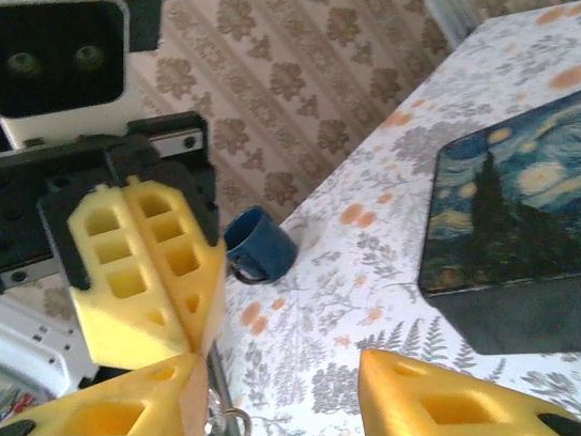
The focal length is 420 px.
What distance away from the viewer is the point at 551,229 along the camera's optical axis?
0.27m

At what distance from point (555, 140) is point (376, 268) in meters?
0.23

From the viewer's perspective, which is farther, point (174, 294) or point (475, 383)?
point (174, 294)

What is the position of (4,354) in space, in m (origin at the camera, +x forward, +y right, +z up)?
(0.384, -0.270, -0.129)

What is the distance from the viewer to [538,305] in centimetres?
26.4

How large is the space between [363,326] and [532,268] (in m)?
0.21

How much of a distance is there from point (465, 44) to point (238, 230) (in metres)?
0.51

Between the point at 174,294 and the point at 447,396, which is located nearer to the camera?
the point at 447,396

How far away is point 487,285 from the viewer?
0.27 meters

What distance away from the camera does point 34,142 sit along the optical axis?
0.16 meters

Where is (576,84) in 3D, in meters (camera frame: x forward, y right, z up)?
(0.471, 0.320, 0.149)

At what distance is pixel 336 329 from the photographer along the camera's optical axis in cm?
46.1

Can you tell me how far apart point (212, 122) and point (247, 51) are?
0.14 m

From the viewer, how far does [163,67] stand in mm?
678

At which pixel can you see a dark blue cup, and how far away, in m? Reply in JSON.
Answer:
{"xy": [254, 245], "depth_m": 0.573}

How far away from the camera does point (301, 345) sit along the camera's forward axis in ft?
1.58

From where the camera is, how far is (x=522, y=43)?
605mm

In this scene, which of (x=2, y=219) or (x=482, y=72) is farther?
(x=482, y=72)
